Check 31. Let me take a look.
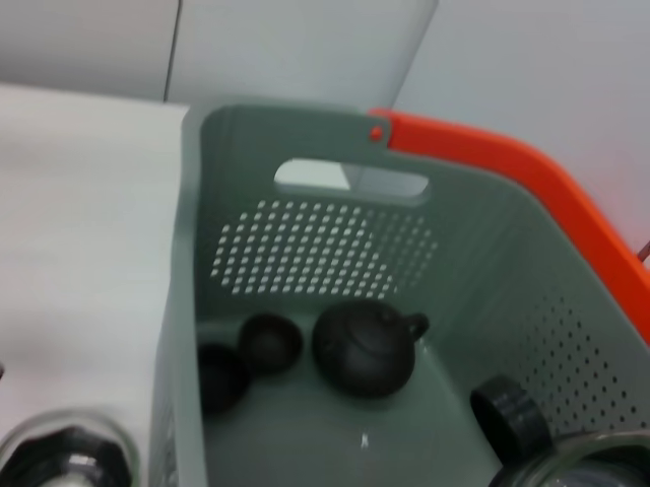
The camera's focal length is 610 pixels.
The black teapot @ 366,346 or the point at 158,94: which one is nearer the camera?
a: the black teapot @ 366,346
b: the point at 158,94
a: the black teapot @ 366,346
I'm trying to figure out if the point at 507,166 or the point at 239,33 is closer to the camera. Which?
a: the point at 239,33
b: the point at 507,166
b: the point at 507,166
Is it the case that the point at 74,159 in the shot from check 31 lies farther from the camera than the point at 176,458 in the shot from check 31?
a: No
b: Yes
b: Yes
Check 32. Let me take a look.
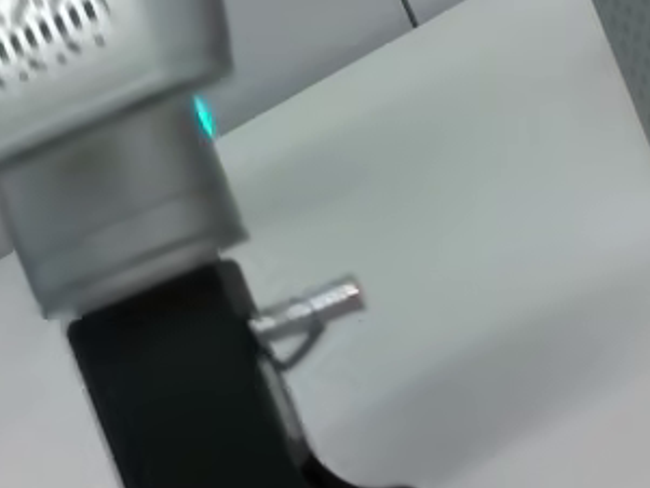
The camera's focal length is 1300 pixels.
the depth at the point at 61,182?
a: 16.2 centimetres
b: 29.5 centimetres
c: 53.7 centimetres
b: 29.5 centimetres
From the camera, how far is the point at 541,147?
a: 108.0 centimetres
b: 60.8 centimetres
b: 60.8 centimetres
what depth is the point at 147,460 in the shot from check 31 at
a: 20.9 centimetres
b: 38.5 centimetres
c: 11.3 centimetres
b: 38.5 centimetres
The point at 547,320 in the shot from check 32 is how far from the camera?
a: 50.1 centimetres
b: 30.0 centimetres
a: 50.1 centimetres
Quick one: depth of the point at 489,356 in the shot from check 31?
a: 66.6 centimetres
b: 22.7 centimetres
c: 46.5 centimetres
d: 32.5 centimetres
c: 46.5 centimetres
